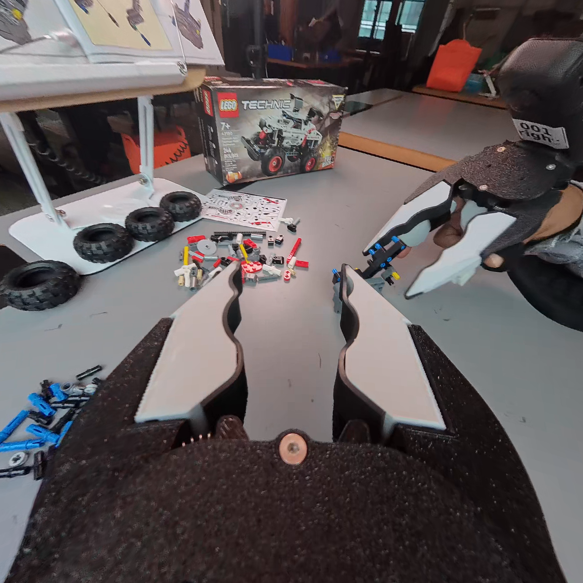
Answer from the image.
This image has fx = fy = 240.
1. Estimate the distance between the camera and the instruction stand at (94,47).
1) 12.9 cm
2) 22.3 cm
2)
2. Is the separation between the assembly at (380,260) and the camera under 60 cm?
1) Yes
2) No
1)
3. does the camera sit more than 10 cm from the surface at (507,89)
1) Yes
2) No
1)
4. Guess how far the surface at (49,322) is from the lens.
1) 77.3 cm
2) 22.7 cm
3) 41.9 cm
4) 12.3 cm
2)
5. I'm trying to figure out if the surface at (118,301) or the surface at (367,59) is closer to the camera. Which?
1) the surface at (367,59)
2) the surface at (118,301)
2)
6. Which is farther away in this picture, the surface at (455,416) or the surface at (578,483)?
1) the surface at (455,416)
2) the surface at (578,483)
2)
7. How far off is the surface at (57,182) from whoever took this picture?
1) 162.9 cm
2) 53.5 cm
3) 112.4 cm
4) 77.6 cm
1)
